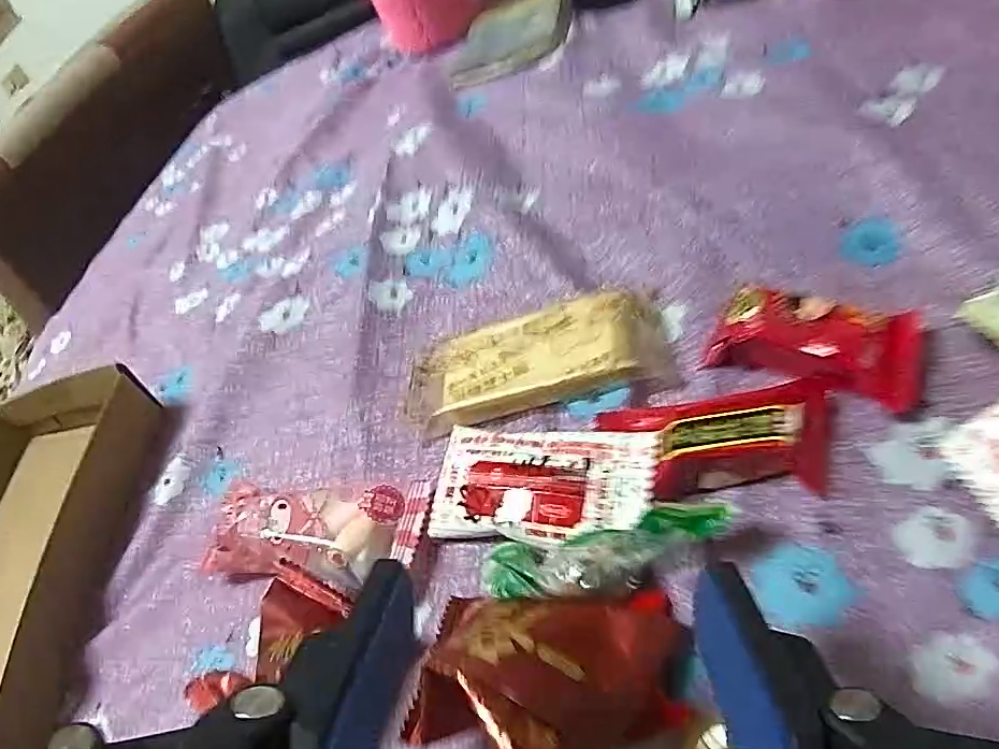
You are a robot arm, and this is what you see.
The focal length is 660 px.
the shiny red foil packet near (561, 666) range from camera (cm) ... 13.7
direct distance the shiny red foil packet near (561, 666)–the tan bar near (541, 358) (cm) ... 11.1
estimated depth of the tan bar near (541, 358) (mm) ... 221
